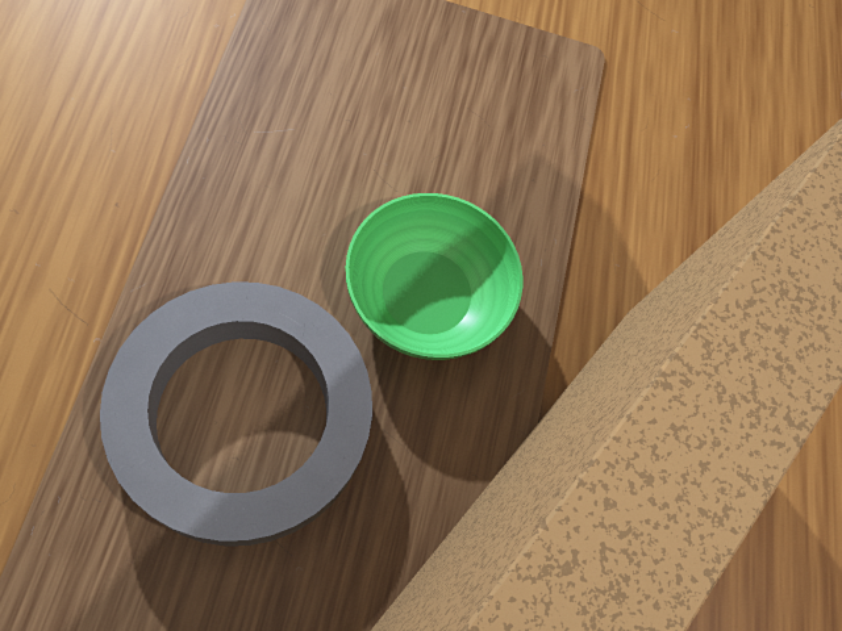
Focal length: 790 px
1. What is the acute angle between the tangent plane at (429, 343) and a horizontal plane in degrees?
approximately 38°
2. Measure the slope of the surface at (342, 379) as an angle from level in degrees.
approximately 0°
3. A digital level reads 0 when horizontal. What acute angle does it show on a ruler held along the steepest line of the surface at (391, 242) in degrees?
approximately 39°
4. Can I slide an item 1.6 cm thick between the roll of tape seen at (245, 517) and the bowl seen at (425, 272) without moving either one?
no
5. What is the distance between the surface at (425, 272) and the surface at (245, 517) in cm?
approximately 14.9 cm
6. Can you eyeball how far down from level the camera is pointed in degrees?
approximately 67°
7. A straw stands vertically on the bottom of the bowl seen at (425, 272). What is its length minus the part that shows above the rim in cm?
approximately 2.5 cm
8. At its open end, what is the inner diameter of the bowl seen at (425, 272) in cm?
approximately 8.2 cm
